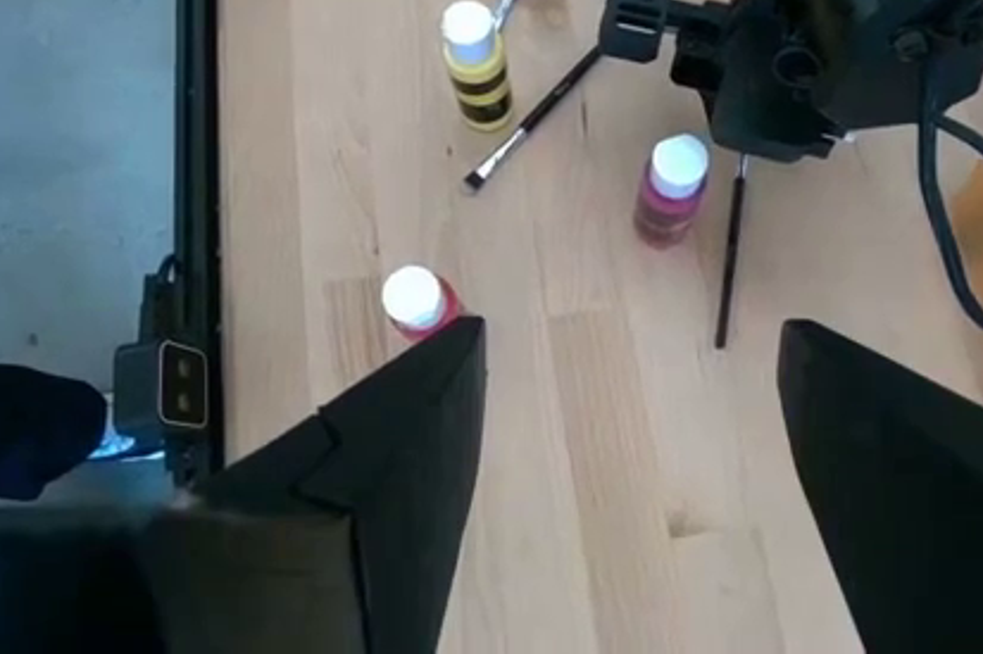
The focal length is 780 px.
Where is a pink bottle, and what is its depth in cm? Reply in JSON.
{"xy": [674, 179], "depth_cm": 37.3}
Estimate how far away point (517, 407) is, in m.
0.437
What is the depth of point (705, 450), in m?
0.427
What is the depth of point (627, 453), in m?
0.427
